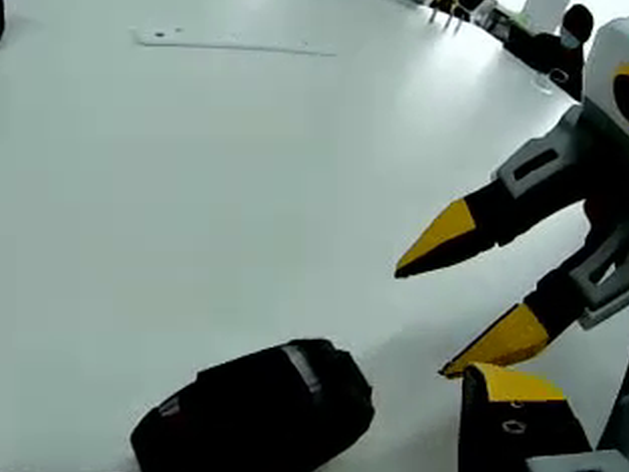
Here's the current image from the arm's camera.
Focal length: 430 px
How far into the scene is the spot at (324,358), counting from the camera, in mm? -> about 140 millimetres
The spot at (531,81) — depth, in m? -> about 1.376 metres
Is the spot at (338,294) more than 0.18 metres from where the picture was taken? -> yep
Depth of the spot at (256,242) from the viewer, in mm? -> about 288 millimetres
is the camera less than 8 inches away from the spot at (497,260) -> nope
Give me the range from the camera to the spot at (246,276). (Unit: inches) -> about 10.4 inches
